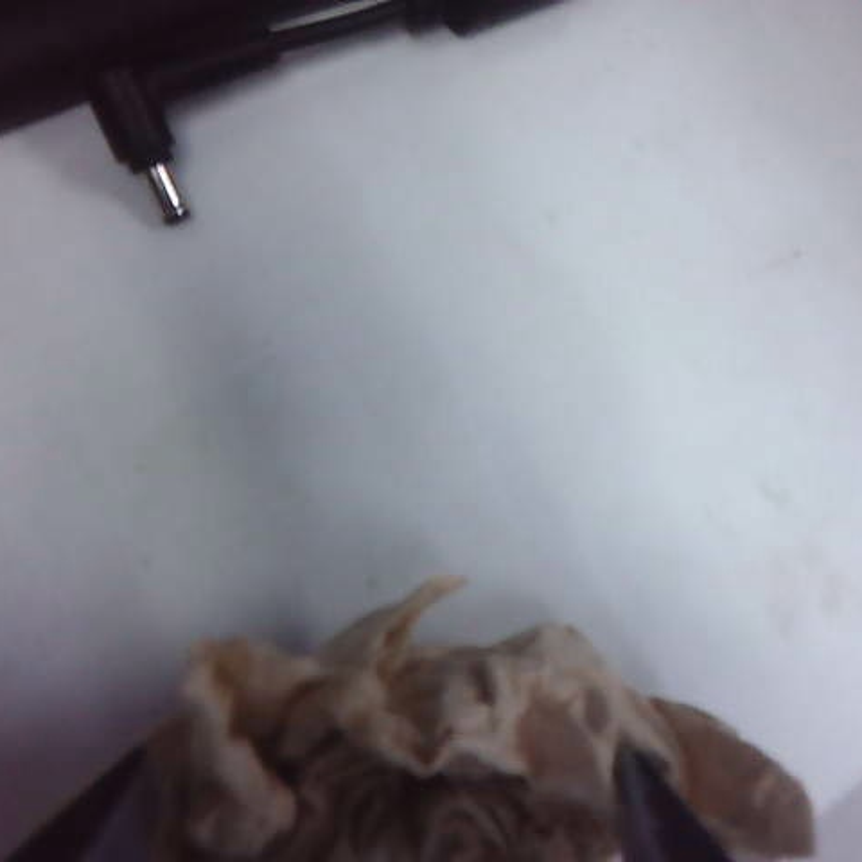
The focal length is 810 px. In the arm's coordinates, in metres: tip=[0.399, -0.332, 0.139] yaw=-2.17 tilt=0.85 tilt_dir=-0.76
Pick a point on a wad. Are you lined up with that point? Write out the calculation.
Wad: at (449, 737)
Where the gripper would land, going straight down: (376, 755)
Gap right in the picture: about 0.009 m
Gap up in the picture: about 0.003 m
Picture right, in the arm's axes = (cos(yaw), sin(yaw)) = (cos(-2.17), sin(-2.17)) = (-0.564, -0.826)
Picture up, in the arm's axes = (-sin(yaw), cos(yaw)) = (0.826, -0.564)
Move = gap right * picture right + gap up * picture up = 0.009 * (-0.564, -0.826) + 0.003 * (0.826, -0.564) = (-0.003, -0.009) m
New position = tip + move = (0.399, -0.332) + (-0.003, -0.009) = (0.396, -0.341) m
Length of the move = sqrt((-0.003)^2 + (-0.009)^2) = 0.009 m
Lined up (within 0.02 m)? 0.009 < 0.02, so yes
